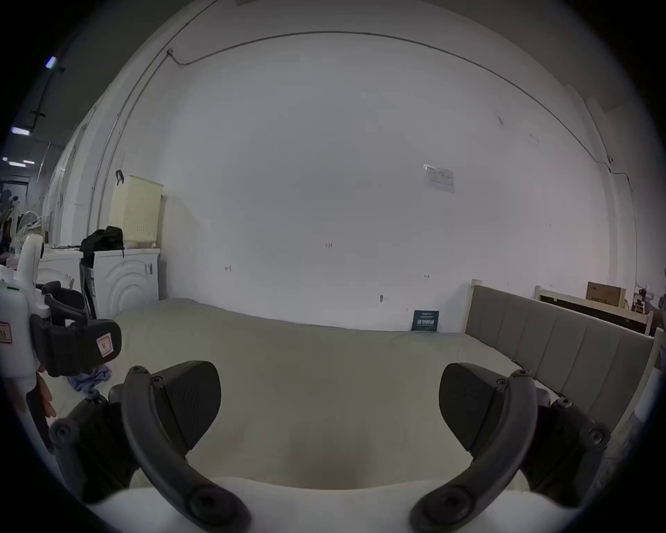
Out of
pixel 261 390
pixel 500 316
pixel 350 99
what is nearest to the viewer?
pixel 261 390

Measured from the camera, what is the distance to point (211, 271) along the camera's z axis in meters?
1.171

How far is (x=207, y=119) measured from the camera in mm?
1084

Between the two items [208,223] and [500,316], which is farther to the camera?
[208,223]

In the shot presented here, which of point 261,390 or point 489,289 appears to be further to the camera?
point 489,289

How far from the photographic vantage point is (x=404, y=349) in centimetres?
83.3

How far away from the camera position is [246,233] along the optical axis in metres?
1.144

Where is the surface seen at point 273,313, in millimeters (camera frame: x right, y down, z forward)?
(-370, 288, 1169)

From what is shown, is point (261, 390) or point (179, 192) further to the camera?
point (179, 192)

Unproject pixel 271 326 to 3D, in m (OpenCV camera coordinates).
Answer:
(-0.333, 0.319, 1.001)

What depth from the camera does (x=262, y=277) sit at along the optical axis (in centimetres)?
115.8

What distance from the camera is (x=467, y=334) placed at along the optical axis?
990 mm

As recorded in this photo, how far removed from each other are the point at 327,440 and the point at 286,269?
938mm

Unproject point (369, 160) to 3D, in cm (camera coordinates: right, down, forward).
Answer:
(22.3, -65.2, 108.8)

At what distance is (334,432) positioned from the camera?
36.0 centimetres

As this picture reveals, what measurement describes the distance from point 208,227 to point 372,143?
121.0 centimetres

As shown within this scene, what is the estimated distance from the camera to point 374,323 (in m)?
1.152

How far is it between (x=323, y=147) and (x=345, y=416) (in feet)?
4.327

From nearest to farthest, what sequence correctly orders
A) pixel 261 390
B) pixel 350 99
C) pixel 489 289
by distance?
1. pixel 261 390
2. pixel 489 289
3. pixel 350 99

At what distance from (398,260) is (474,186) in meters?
0.792

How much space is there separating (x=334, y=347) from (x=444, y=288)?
790 mm

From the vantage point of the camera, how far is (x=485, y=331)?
2.691 feet

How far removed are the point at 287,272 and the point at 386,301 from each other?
61.5 centimetres
